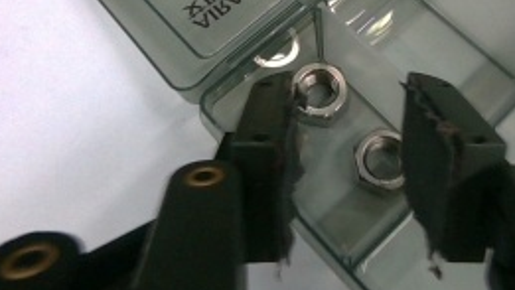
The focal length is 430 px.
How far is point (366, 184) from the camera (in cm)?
15.1
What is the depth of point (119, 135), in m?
0.167
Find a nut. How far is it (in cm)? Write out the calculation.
Location: (320, 85)
Opposite edges: (319, 64), (319, 125)
Span in pixels = 125 - 64 = 61 px
Physical span ≈ 2.3 cm
Distance = focal length × physical span / span in pixels = 430 × 2.3 / 61 = 16.2 cm
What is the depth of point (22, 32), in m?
0.185
